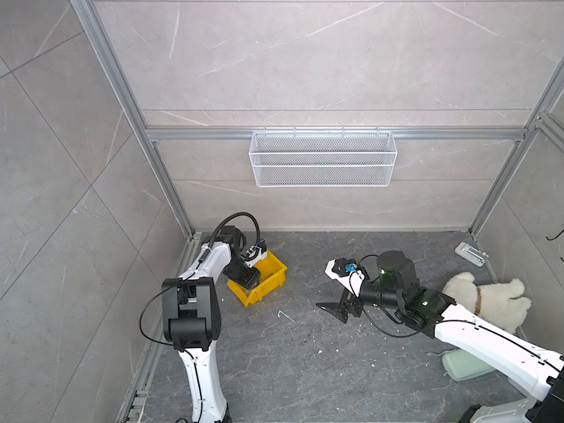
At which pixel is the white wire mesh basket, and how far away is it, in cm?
(279, 162), 102.9 cm
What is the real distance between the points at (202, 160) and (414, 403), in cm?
100.4
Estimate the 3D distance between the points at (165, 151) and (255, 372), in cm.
77.5
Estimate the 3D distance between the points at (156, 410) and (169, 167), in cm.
76.8
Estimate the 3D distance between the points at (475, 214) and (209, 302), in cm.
110.3
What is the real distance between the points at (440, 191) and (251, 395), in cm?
95.5
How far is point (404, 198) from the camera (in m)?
1.154
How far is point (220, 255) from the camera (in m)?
0.703
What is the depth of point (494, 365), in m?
0.493
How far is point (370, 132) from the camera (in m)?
0.917
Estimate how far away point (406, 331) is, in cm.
95.4
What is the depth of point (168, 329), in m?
0.564
